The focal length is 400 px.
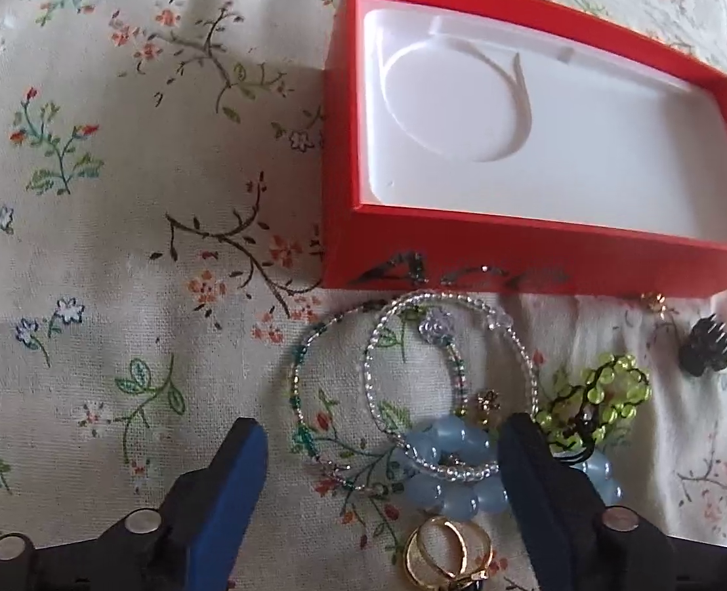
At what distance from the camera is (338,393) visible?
5.72 inches

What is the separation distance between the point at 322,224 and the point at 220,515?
10.1 cm

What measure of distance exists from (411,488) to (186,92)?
156 mm

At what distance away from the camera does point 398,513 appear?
0.138 meters

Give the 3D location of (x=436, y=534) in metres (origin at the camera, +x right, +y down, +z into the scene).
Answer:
(0.022, 0.076, 0.138)

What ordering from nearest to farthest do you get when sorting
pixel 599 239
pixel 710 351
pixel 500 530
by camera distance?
1. pixel 599 239
2. pixel 500 530
3. pixel 710 351

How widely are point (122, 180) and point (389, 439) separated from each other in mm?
120

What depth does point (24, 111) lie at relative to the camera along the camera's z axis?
138 mm

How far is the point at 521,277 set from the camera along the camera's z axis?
150 millimetres

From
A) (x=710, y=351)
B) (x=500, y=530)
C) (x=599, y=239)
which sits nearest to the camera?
(x=599, y=239)

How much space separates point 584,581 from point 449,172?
111mm

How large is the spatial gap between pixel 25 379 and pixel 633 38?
246 mm

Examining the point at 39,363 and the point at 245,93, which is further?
the point at 245,93

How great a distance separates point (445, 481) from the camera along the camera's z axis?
0.139 metres

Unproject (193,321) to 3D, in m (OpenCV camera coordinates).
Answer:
(-0.051, 0.008, 0.138)

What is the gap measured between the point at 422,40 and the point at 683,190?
11.5cm

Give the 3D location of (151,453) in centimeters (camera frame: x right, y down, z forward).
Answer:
(-6.2, 4.6, 12.6)

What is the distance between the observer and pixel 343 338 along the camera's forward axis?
150 millimetres

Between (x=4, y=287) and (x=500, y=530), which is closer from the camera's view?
(x=4, y=287)

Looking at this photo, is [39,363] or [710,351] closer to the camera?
[39,363]

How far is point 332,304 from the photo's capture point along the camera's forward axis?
6.01 inches

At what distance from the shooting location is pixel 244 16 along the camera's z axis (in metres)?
0.173

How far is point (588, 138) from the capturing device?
0.153 metres
